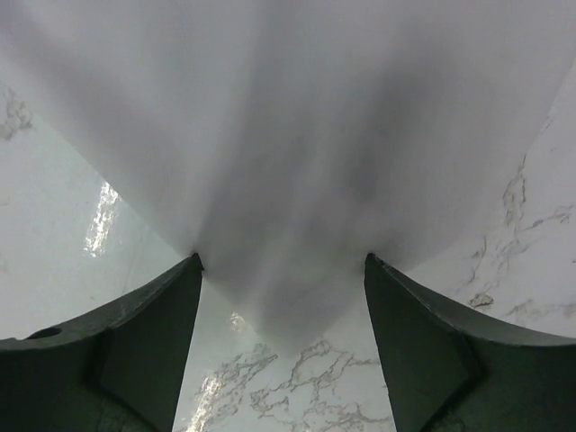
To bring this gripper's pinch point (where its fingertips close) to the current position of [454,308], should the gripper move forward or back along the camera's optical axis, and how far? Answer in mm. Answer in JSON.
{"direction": "back", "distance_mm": 59}

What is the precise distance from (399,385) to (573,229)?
126 millimetres

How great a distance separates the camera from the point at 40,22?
123 millimetres

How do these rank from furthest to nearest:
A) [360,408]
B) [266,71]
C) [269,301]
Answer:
1. [360,408]
2. [269,301]
3. [266,71]

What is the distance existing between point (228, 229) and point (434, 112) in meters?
0.10

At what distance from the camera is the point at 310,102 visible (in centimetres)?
13.9

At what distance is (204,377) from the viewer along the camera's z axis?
0.17m

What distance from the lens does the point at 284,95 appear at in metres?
0.14

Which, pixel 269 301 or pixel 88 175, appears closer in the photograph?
pixel 88 175

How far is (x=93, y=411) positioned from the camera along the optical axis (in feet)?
0.23

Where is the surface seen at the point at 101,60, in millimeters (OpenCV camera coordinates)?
(-68, -58, 128)

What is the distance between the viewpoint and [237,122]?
5.46 inches

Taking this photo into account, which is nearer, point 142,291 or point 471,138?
point 142,291

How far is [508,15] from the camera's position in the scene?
13.7cm

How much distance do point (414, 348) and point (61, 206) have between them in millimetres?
140

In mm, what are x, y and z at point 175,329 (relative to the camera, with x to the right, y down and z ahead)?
(-36, 37, 115)

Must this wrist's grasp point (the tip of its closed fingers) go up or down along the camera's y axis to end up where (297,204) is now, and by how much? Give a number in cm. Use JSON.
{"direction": "up", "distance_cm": 2.6}

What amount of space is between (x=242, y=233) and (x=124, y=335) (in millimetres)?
76

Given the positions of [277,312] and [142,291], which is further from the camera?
[277,312]

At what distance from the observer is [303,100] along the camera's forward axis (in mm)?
139

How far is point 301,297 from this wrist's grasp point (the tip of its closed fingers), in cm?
2.3

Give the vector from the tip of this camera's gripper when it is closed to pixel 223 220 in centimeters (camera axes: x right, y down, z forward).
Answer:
(-2.5, -1.9, 0.0)

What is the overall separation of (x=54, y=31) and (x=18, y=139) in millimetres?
43

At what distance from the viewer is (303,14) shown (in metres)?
0.13

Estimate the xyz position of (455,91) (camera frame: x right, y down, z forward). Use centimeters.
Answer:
(6.9, -5.1, 14.3)

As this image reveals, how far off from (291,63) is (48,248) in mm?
125

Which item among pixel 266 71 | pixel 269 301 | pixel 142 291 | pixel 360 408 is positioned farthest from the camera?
pixel 360 408
